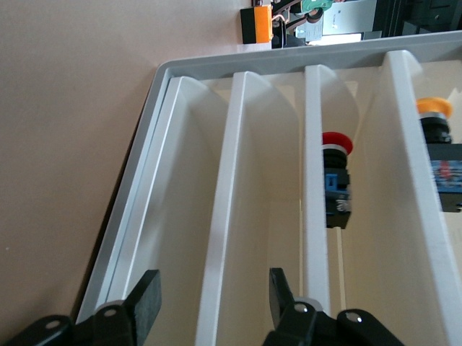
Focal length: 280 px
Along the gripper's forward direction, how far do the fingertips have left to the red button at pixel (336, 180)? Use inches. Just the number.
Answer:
2
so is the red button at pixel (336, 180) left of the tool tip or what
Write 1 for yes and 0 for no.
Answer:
0
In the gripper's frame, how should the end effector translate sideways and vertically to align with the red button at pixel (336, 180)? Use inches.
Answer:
right by 4, then up by 2
